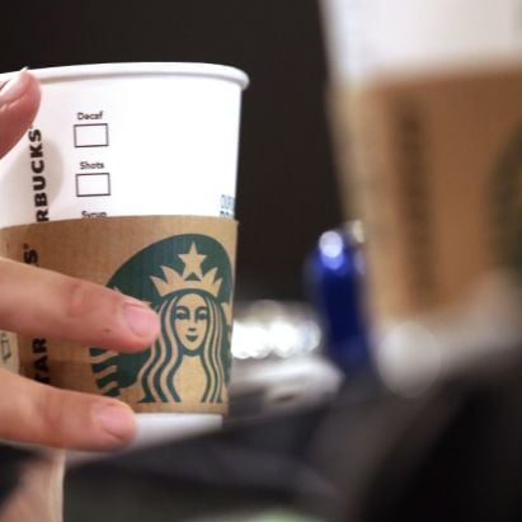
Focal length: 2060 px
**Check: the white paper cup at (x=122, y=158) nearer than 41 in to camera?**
Yes.

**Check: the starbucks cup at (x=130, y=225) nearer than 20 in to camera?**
No.

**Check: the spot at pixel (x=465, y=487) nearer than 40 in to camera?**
Yes.

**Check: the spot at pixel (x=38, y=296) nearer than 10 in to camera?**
No.

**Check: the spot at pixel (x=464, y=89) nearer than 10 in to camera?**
No.

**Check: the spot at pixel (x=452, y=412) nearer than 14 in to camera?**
No.

